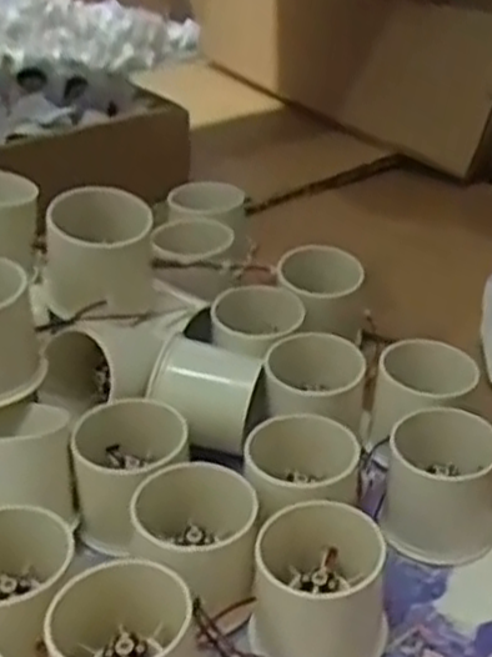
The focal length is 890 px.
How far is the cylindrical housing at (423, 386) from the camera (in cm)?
45.9
